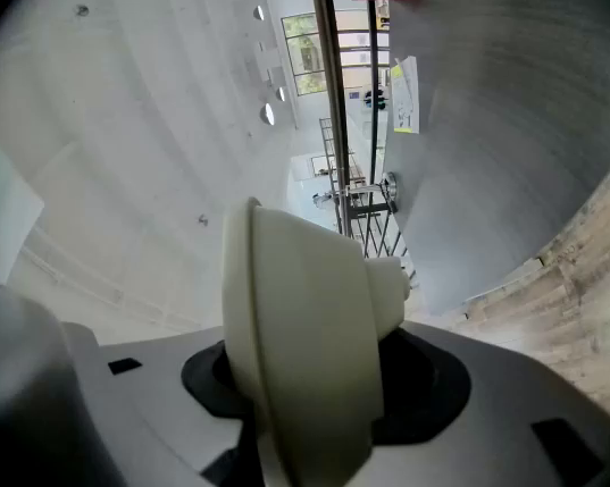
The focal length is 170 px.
From the viewpoint of this photo, point (186, 103) is 2.58 meters away.
The range from the camera to point (214, 236) is 3.52 meters.
Weighing point (389, 147) against point (228, 111) for camera distance, the nearer is point (389, 147).
Point (253, 182) sits 4.62 meters from the camera.
Seen from the camera, point (217, 156) lies at a depth of 3.68 meters.
The camera is separated from point (191, 185) by 3.01 meters.
From point (389, 147) to point (191, 185) it is 3.58 meters.
Measured in 3D, the distance from point (217, 156) to point (186, 103) is 1.38 meters.
